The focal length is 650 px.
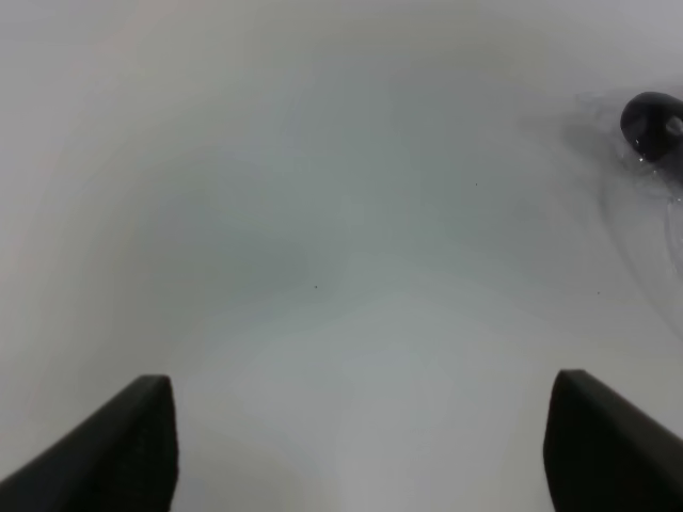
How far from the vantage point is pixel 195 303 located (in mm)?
369

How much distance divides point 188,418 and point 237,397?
0.086ft

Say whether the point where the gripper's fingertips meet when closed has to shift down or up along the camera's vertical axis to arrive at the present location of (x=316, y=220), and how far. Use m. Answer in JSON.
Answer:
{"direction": "up", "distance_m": 0.055}

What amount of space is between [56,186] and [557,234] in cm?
31.8

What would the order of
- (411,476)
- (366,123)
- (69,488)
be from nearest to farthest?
(69,488), (411,476), (366,123)

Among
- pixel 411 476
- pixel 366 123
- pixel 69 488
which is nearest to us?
pixel 69 488

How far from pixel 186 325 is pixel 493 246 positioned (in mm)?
191

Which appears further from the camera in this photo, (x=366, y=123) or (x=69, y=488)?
(x=366, y=123)

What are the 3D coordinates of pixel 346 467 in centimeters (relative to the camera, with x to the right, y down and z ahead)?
(-0.1, 10.1, 31.8)

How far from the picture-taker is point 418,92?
48.1 cm

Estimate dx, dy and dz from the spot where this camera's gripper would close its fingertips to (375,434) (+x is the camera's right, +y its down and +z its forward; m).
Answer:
(0.011, 0.058, 0.205)

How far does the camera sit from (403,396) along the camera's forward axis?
0.34 meters

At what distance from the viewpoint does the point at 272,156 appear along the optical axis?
43.5 cm

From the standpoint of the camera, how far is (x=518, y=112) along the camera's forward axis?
476 millimetres

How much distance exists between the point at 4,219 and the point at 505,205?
1.023 feet

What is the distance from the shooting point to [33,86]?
1.510 ft

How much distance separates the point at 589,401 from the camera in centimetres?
10.6

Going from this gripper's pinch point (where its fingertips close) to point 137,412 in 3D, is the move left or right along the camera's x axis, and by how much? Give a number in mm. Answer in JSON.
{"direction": "left", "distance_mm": 37}

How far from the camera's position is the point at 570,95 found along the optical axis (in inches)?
19.37

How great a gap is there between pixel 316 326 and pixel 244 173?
0.12 m

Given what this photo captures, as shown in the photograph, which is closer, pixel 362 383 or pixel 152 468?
pixel 152 468

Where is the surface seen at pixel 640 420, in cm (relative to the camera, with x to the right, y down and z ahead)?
(4.6, 2.5, 10.2)

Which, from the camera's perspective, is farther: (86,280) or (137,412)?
(86,280)

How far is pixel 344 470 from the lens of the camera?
0.32 meters

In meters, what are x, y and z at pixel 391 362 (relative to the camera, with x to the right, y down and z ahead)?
(0.024, 0.056, 0.353)

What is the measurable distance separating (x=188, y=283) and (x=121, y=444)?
286 mm

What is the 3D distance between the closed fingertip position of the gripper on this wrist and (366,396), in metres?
0.22
